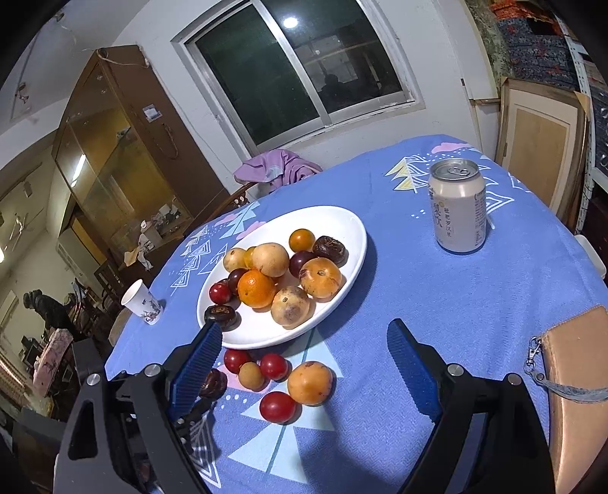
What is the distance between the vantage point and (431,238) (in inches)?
10.17

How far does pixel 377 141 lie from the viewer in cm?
116.5

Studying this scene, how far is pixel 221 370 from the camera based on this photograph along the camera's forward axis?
251 mm

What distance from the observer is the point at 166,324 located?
0.392 meters

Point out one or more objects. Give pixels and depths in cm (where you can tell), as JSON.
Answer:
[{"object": "paper cup", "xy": [143, 302], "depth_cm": 39.3}, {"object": "strap", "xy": [572, 393]}, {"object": "purple cloth", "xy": [277, 169], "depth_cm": 107.5}, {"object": "white plate", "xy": [353, 228], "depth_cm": 29.7}, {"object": "drink can", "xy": [458, 209], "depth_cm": 18.5}, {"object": "dark fruit", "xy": [215, 384], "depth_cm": 22.1}]

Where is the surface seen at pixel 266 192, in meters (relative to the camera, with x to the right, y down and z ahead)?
(-0.257, -0.445, 1.501)

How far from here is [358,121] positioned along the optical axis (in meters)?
1.138

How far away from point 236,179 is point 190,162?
38.6 cm

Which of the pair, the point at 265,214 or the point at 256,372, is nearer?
the point at 256,372

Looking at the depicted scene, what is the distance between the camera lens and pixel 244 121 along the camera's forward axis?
134.1 cm

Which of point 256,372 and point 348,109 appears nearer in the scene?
point 256,372

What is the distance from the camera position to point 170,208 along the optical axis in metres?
1.573

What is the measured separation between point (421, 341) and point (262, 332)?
17.3cm

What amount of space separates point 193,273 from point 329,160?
1.095 m

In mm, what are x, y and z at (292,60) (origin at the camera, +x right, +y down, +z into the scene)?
(-77, -1153, 992)

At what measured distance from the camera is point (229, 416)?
7.80 inches

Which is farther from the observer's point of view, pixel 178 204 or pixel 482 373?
pixel 178 204

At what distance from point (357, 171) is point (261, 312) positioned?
36.9 cm
